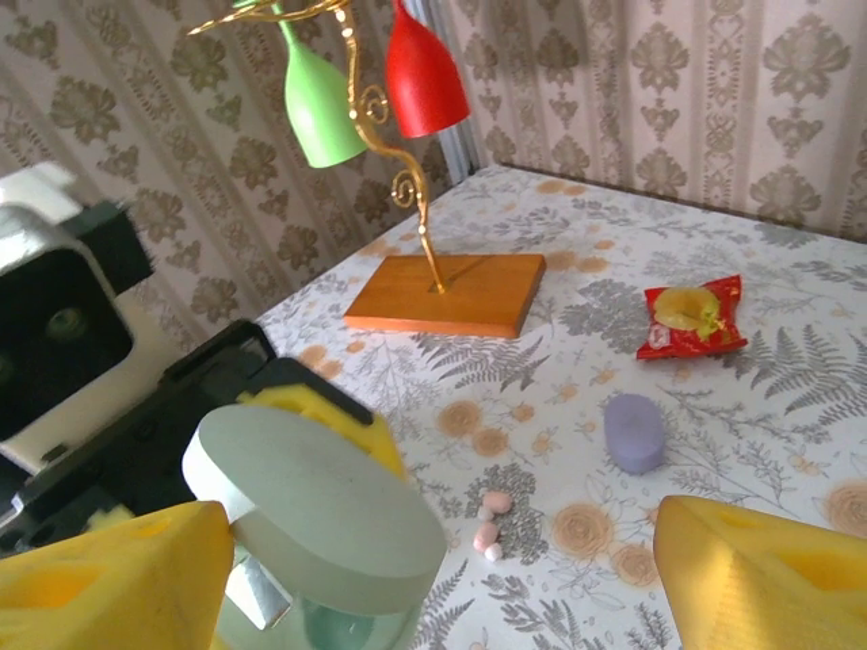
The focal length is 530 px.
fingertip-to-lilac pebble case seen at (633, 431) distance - 326 mm.
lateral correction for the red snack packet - Right: 221 mm.
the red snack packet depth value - 455 mm.
